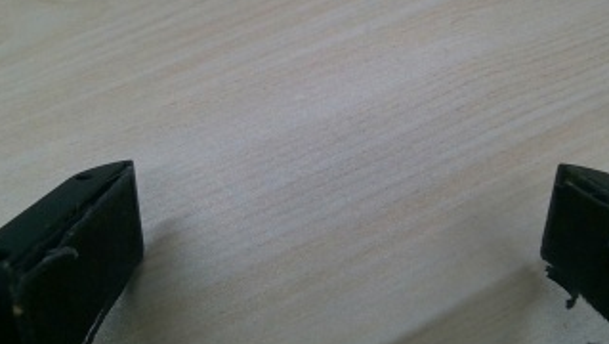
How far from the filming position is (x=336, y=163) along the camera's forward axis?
4.36 inches

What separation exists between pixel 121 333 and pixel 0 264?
47 mm

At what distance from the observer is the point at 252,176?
0.361 feet

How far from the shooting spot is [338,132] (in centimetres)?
11.5

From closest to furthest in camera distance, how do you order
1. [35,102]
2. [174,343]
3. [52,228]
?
[52,228] → [174,343] → [35,102]

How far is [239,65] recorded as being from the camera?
0.124 m

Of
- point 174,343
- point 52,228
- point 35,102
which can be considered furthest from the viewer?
point 35,102

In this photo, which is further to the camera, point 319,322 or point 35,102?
point 35,102

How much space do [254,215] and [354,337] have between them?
0.122 ft

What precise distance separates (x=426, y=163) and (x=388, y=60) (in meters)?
0.036

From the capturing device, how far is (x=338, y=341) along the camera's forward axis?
0.093m

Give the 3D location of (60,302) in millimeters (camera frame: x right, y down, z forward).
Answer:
(-38, 20, 64)

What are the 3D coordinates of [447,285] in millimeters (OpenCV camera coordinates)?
(33, 26, 97)

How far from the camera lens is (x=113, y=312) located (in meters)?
0.097

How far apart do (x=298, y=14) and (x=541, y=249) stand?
97mm

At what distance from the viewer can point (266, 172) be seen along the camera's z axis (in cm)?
11.0

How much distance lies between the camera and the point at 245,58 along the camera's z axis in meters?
0.125

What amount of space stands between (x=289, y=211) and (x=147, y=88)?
0.187 feet

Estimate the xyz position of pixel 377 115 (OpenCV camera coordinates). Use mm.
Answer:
(20, -16, 117)

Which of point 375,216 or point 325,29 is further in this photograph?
point 325,29

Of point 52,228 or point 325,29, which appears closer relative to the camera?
point 52,228

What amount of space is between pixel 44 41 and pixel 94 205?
0.086 metres

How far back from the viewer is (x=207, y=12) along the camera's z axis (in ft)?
0.436
